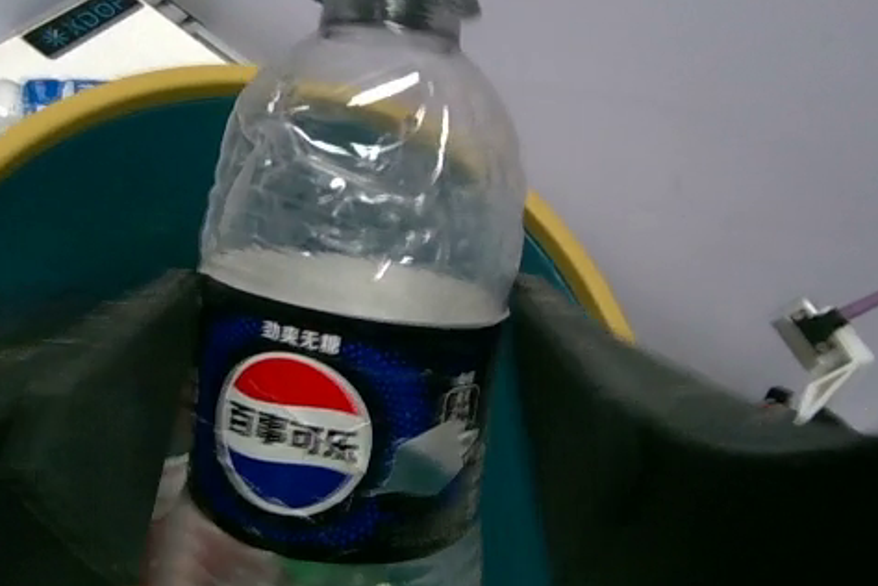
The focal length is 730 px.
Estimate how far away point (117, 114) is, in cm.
24.5
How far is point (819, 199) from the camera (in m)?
0.529
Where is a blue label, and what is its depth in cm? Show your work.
Pixel: (339, 449)
Opposite edges: (195, 410), (481, 448)
Apparent span = √((481 − 195)² + (448 − 410)²) = 289 px
Actual span ≈ 5.0 cm
Distance from the camera = focal length × actual span ÷ apparent span = 730 × 5.0 ÷ 289 = 12.6 cm
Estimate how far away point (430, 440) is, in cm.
11.9
